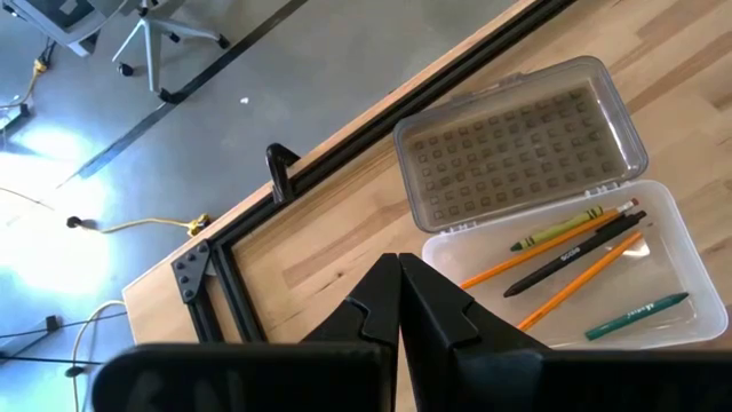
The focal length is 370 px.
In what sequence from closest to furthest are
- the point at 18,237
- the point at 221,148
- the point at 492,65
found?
the point at 492,65, the point at 221,148, the point at 18,237

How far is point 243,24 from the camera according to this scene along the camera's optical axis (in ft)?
5.910

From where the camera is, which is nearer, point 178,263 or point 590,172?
point 590,172

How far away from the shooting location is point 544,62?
411 mm

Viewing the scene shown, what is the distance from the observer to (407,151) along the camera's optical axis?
0.437 m

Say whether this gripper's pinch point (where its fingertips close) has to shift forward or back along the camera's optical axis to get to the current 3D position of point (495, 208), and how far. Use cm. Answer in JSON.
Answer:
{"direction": "forward", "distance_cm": 28.0}

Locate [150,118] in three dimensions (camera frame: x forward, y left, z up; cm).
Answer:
(186.8, 111.0, 46.1)

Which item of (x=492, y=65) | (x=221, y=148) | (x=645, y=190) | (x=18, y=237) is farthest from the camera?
(x=18, y=237)

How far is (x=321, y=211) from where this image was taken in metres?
0.462

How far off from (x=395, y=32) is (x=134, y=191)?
4.669ft

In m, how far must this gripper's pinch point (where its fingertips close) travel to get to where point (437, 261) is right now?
0.298

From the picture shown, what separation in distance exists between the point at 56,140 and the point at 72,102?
9.27 inches

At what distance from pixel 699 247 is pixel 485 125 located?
0.739 feet

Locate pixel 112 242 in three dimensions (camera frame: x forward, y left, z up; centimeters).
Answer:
(175.2, 122.2, -15.7)

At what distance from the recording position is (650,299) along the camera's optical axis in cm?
32.8

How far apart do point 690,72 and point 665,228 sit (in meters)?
0.159

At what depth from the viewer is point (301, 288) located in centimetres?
44.5

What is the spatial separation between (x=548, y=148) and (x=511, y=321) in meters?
0.181

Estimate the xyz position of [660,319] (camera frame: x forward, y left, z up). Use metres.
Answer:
(0.323, -0.257, -0.098)

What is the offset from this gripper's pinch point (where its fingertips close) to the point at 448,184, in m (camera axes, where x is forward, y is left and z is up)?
(0.302, -0.079, 0.046)

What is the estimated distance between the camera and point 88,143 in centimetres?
198.7

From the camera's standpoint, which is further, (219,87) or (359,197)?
(219,87)

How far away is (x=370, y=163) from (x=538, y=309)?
0.244 meters

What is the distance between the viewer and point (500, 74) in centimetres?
42.5

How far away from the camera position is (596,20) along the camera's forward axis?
402 mm

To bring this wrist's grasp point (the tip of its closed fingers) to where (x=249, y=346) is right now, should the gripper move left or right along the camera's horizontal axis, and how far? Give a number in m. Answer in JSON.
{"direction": "left", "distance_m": 0.022}

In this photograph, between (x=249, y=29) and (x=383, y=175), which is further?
(x=249, y=29)
